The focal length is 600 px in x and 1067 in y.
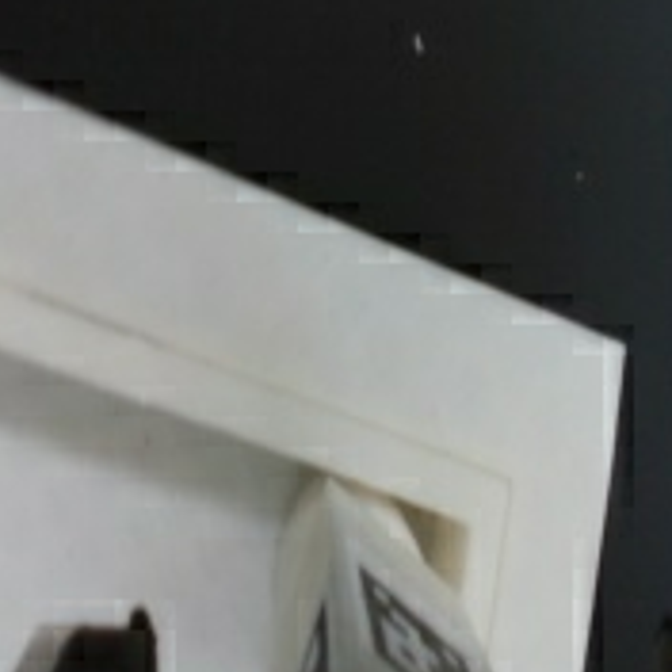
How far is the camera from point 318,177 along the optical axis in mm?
141

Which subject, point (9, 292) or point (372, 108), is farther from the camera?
point (372, 108)

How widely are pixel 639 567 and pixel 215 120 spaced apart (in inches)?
4.83

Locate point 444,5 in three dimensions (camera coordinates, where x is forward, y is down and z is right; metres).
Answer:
(0.142, -0.044, 0.026)

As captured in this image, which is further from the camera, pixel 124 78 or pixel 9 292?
pixel 124 78

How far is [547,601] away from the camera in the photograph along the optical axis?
0.120 m

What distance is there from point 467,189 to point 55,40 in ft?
0.310

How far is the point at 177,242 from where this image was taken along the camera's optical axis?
11.2 centimetres

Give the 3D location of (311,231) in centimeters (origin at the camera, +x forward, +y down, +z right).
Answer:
(11.4, -1.1, -0.5)

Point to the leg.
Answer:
(391,635)

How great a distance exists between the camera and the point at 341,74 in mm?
141

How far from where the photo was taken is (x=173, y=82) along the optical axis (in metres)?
0.138

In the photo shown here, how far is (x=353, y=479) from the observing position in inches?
4.59

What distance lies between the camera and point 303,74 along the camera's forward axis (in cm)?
14.0

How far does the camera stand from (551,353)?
119 mm

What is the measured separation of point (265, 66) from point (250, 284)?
3.9 centimetres

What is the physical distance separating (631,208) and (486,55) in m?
0.043
